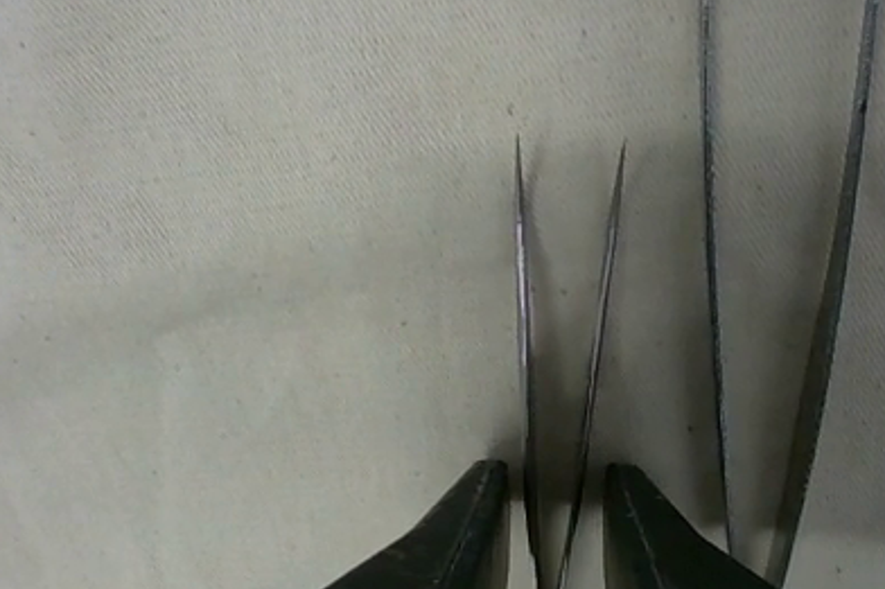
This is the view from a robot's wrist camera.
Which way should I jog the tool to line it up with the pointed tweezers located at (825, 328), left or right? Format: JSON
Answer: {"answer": "right"}
